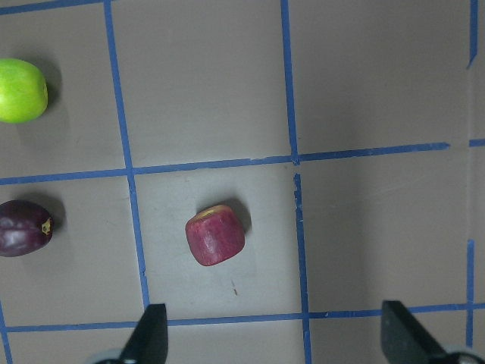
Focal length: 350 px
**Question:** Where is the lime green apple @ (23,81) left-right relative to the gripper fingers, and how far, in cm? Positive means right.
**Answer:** -29.0

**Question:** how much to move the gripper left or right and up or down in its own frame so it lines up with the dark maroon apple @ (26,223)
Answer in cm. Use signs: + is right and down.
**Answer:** -30.7, 3.1

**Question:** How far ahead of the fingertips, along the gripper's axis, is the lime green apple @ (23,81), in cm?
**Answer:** 29.1

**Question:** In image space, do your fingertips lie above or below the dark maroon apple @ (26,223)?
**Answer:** below

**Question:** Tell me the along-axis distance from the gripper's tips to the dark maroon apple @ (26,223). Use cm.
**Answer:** 30.6

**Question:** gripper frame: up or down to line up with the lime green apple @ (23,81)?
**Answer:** up

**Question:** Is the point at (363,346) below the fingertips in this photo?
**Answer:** yes

